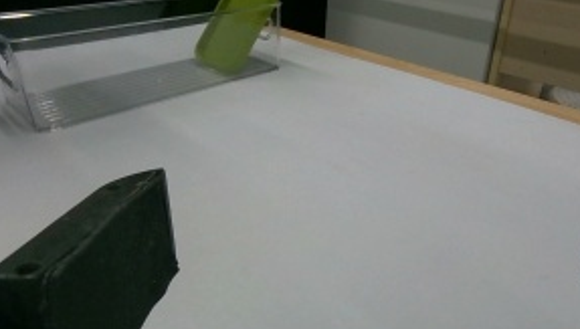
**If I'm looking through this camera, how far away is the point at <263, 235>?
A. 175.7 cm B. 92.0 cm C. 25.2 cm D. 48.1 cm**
C

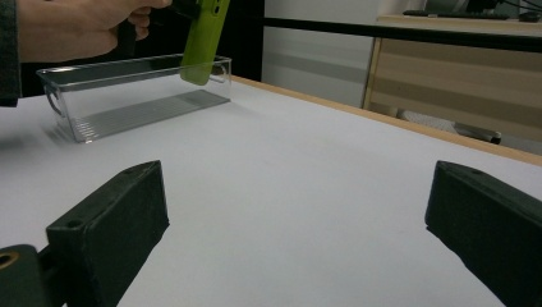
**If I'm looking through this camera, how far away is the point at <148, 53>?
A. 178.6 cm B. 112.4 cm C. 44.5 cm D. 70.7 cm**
B

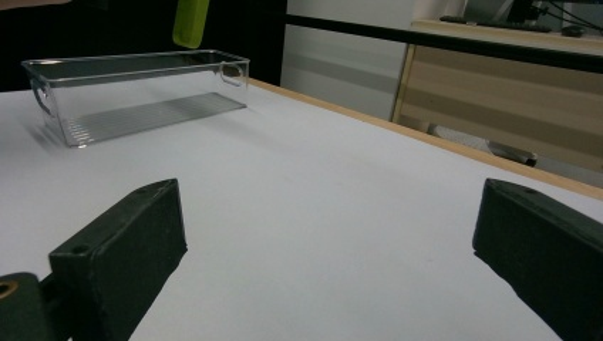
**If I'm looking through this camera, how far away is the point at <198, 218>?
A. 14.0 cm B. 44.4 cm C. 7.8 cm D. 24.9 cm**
D

